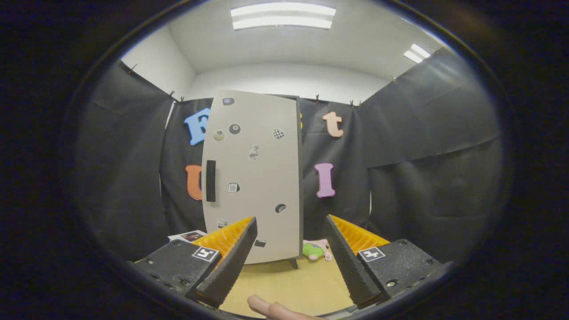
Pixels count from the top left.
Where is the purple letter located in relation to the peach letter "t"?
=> The purple letter is below the peach letter "t" on the black backdrop.
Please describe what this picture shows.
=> A wide-angle view shows two gripper jaws with yellow-orange inner parts in front of a pale cabinet-like object with a dark handle, surrounded by black curtains bearing colourful letters.
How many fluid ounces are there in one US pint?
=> 16 fluid ounces
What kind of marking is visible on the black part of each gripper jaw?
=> A black-and-white square marker
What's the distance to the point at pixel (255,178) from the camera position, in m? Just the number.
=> 0.504
